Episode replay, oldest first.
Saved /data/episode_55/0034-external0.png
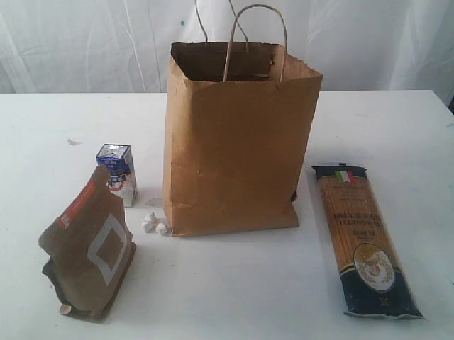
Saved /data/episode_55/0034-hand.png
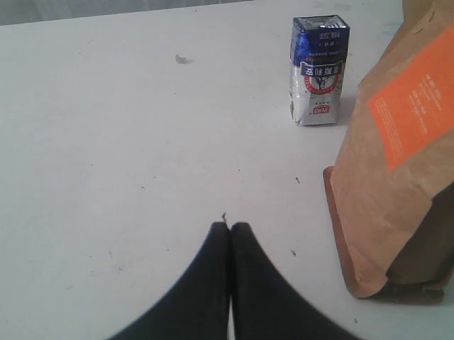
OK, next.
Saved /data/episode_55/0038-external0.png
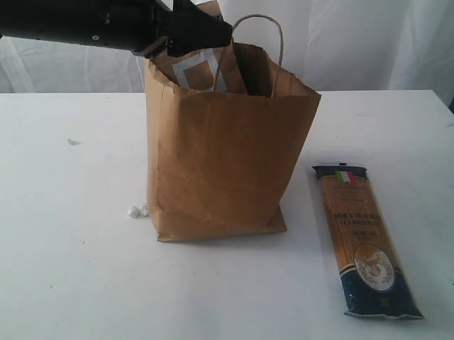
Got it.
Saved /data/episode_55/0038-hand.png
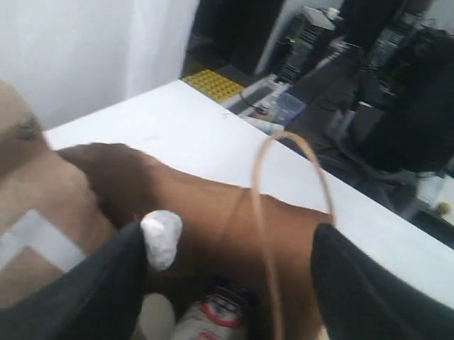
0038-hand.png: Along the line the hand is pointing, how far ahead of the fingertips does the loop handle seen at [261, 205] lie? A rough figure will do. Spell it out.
Twelve centimetres

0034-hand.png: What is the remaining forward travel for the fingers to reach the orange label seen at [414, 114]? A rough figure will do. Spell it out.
Eight centimetres

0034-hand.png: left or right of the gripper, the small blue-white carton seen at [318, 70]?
Right

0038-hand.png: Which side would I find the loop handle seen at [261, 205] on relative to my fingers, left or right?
Right

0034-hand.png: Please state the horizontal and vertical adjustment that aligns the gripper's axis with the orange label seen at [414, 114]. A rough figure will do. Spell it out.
Right: ten centimetres and up: three centimetres

